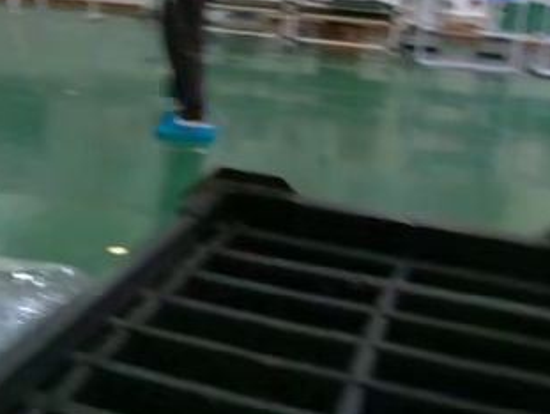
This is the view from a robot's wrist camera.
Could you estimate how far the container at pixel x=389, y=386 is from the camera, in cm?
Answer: 37.9cm
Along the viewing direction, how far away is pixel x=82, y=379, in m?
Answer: 0.376m
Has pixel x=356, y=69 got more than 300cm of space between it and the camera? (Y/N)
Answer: Y
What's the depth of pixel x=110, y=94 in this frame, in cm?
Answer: 475.5cm
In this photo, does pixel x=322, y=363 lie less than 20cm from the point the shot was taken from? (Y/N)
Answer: N
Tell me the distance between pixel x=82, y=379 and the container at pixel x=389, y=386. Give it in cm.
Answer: 16.4cm
